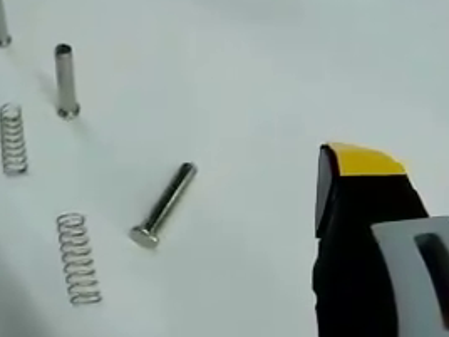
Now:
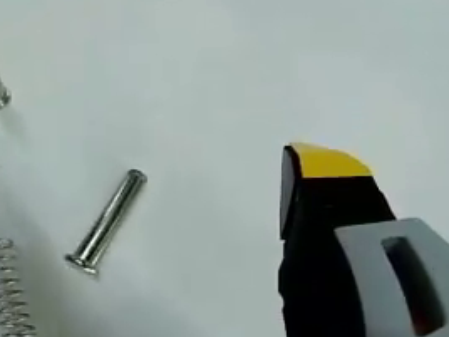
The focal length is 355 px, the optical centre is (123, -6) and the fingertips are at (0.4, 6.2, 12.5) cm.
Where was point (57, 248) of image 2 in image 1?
[124, 223]
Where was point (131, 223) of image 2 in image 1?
[186, 204]
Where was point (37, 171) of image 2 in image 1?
[105, 165]
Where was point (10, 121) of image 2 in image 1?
[81, 128]
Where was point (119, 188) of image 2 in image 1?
[175, 176]
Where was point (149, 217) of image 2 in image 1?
[201, 199]
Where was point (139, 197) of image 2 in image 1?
[193, 183]
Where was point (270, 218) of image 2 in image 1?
[307, 219]
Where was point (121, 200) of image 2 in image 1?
[177, 184]
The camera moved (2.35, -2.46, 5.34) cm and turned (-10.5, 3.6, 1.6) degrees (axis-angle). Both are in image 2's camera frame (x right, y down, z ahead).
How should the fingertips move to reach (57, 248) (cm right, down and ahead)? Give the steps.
Same point in image 1: (124, 223)
Lens distortion: too large to triangulate
Estimated depth ≈ 13.5 cm
Right of the camera ≈ -3.1 cm
Down from the camera ≈ 12.1 cm
From the fingertips = (right, down, depth) − fingertips = (-3.1, 12.1, 13.5) − (0.4, 6.2, 12.5) = (-3.5, 5.9, 1.0) cm
If I closed now, would that point be between the fingertips? no
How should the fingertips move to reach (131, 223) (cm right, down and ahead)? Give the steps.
Same point in image 1: (186, 204)
Lens distortion: significant, but it mostly cancels in the depth
Without the rotation = (186, 204) rotated by (10.5, -3.6, -1.6) degrees = (163, 121)
Parallax in y = 121 − 223 = -102 px
Pixels from centre = 121 − (-6) = 127 px
Depth = (focal length × move down − pixels from centre × move ahead) / parallax = (355 × (-2.46) − 127 × 5.34) / (-102) = (-873.3 − 678.18) / (-102) = -1551.48 / (-102) = 15.2 cm
Right of the camera ≈ 0.4 cm
Down from the camera ≈ 11.6 cm
From the fingertips = (right, down, depth) − fingertips = (0.4, 11.6, 15.2) − (0.4, 6.2, 12.5) = (0.0, 5.4, 2.7) cm
If I closed now, would that point be between the fingertips? no
